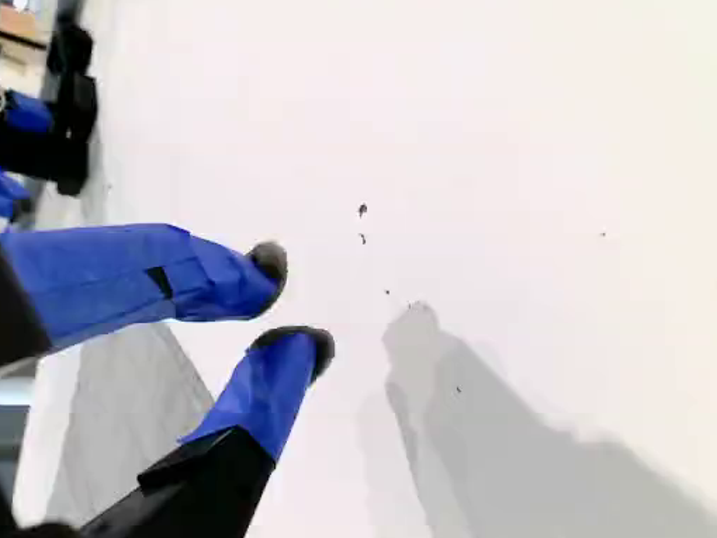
Between the spot at pixel <525, 323> and the spot at pixel <257, 23>, the lens is nearest to the spot at pixel <525, 323>.
Looking through the camera, the spot at pixel <467, 467> is about 5.2 in away.
distance from the spot at pixel <357, 146> to the spot at pixel <502, 519> is roughly 4.3 in
The distance from the spot at pixel <525, 323> to the spot at pixel <558, 363> is 0.4 in.
The direct distance between the spot at pixel <257, 23> and the spot at pixel <449, 408> works out to 7.7 in.
